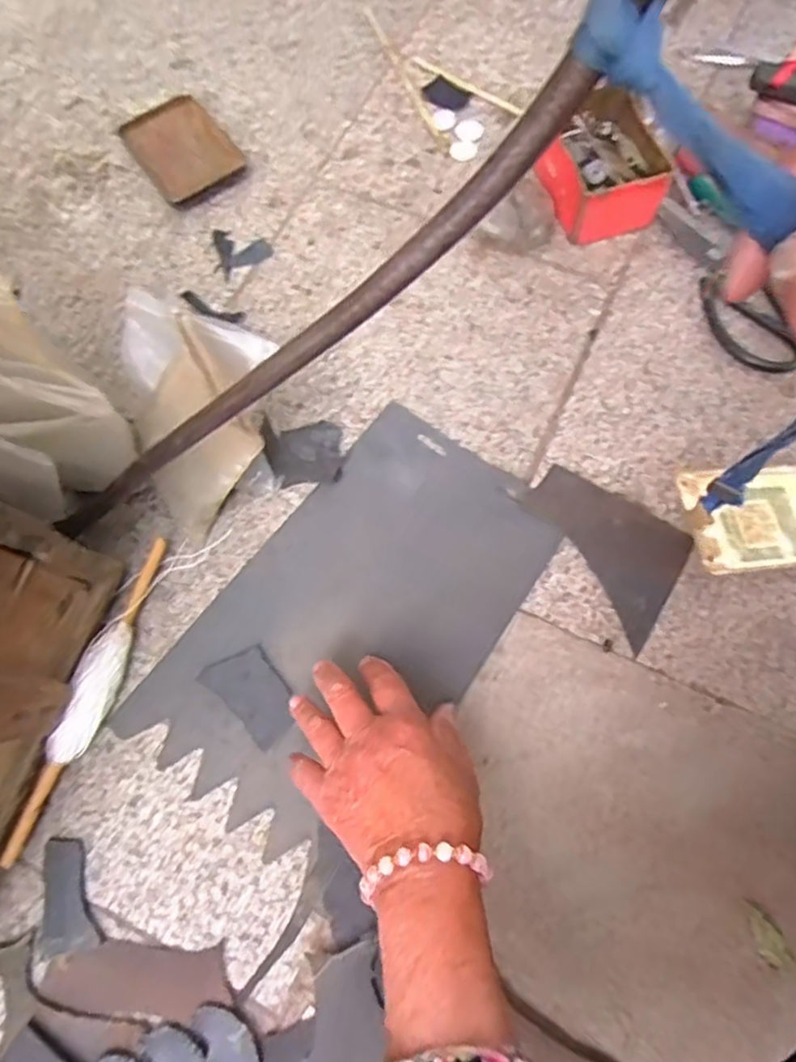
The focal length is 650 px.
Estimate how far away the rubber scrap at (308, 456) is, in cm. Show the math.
Endpoints: (263, 453), (343, 453)
Actual size ≈ 6.3 cm
Size in pixels = 343 − 263 = 80 px
Distance = focal length × actual size ÷ size in pixels = 650 × 6.3 ÷ 80 = 51.2 cm
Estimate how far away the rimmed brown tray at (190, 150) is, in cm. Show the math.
Endpoints: (152, 108), (213, 189)
Actual size ≈ 9.5 cm
Size in pixels = √((213 − 152)² + (189 − 108)²) = 101 px
Distance = focal length × actual size ÷ size in pixels = 650 × 9.5 ÷ 101 = 61.1 cm
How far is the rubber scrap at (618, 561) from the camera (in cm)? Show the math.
Endpoints: (551, 467), (660, 615)
Actual size ≈ 13.7 cm
Size in pixels = √((660 − 551)² + (615 − 467)²) = 184 px
Distance = focal length × actual size ÷ size in pixels = 650 × 13.7 ÷ 184 = 48.4 cm
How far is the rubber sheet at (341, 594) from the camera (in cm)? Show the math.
Endpoints: (491, 465), (194, 797)
Actual size ≈ 33.2 cm
Size in pixels = √((491 − 194)² + (797 − 465)²) = 445 px
Distance = focal length × actual size ÷ size in pixels = 650 × 33.2 ÷ 445 = 48.5 cm
